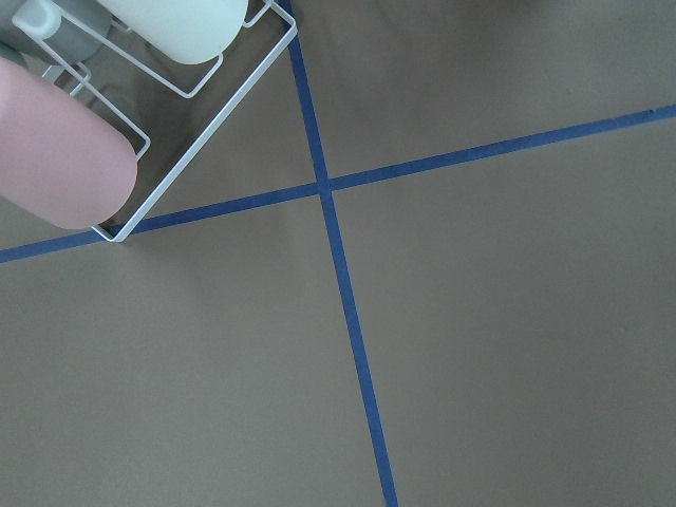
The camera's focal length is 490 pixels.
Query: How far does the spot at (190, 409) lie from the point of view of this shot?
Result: 39.1 centimeters
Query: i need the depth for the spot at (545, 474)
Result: 38.1 centimeters
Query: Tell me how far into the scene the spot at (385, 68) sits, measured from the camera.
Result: 39.2 centimeters
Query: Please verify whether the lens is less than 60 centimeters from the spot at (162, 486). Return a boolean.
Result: true
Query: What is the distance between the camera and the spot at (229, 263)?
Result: 39.3 centimeters
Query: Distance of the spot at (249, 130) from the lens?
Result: 39.4 centimeters
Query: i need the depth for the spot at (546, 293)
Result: 38.4 centimeters
